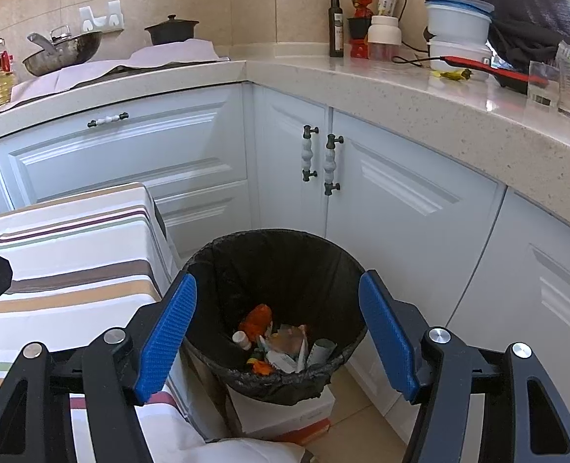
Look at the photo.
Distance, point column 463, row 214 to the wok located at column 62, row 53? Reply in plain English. Going straight from point column 463, row 214 to the wok located at column 62, row 53 covers 109.8 cm.
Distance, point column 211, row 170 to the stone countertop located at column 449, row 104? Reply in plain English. Going straight from point column 211, row 170 to the stone countertop located at column 449, row 104 covers 75.5 cm.
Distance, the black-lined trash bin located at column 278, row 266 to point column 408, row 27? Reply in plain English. Going straight from the black-lined trash bin located at column 278, row 266 to point column 408, row 27 covers 91.8 cm.
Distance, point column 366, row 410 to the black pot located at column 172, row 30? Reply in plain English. Going straight from point column 366, row 410 to the black pot located at column 172, row 30 covers 134.5 cm.
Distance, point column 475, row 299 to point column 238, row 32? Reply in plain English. Going straight from point column 475, row 299 to point column 238, row 32 covers 126.9 cm.
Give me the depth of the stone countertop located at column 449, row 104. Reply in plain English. The stone countertop located at column 449, row 104 sits 26.0 cm from the camera.
